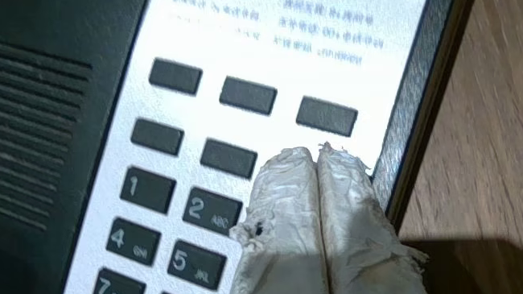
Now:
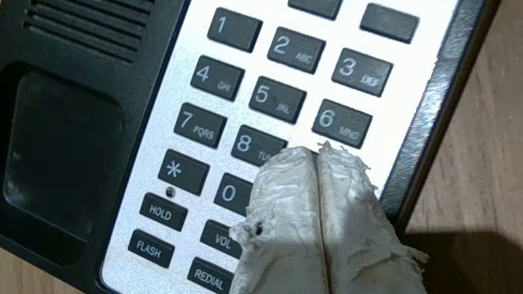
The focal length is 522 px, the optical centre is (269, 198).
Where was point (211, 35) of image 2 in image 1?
[124, 196]
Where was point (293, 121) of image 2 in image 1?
[216, 281]
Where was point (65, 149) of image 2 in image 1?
out of view
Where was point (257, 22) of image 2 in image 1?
[171, 182]
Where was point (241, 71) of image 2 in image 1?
[157, 234]
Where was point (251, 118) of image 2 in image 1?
[171, 284]
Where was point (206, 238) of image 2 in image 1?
out of view
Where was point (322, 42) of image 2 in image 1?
[238, 204]
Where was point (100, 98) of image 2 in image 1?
[17, 258]
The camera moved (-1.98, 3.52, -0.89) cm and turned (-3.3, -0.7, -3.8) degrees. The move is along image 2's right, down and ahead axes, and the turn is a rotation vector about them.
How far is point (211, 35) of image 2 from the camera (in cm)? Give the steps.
Same point in image 1: (124, 196)
Lens distortion: small
Corrected for the turn = (124, 196) rotated by (3.3, 0.7, 3.8) degrees = (132, 157)
Disparity in y = 157 - 35 = 122 px
Pixels from centre = 157 - 198 = -41 px
Depth = (focal length * move down - pixels from centre * move ahead) / disparity = (522 * 3.52 - (-41) * (-0.89)) / 122 = (1837.44 - 36.49) / 122 = 1800.95 / 122 = 14.8 cm
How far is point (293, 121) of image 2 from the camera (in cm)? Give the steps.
Same point in image 1: (216, 281)
Lens distortion: small
Corrected for the turn = (216, 281) rotated by (3.3, 0.7, 3.8) degrees = (218, 247)
Disparity in y = 247 - 121 = 126 px
Pixels from centre = 247 - 198 = 49 px
Depth = (focal length * move down - pixels from centre * move ahead) / disparity = (522 * 3.52 - 49 * (-0.89)) / 126 = (1837.44 - (-43.61)) / 126 = 1881.05 / 126 = 14.9 cm
